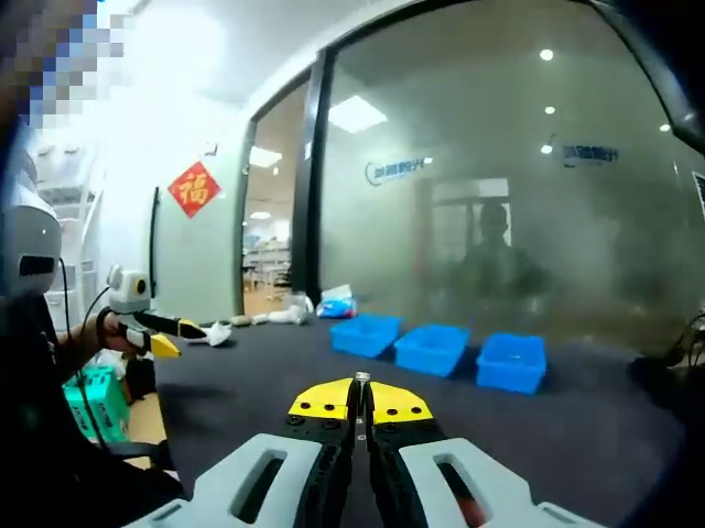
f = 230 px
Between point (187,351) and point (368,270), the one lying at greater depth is point (368,270).
